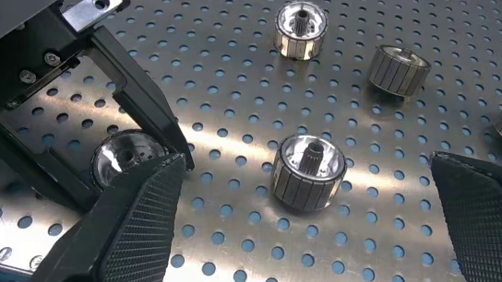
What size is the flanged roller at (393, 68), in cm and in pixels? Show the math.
Real size ≈ 3.7 cm
Edges: (373, 58), (422, 83)
Size in the image = √((422 - 373)² + (83 - 58)²) = 55 px
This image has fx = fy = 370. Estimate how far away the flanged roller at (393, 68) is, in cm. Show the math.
Distance from the camera = focal length · real size / size in the image = 370 · 3.7 / 55 = 24.9 cm
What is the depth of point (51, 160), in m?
0.169
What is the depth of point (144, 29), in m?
0.269
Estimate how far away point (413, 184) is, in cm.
22.3
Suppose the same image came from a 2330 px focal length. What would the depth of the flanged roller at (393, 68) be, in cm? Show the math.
Distance from the camera = focal length · real size / size in the image = 2330 · 3.7 / 55 = 156.7 cm
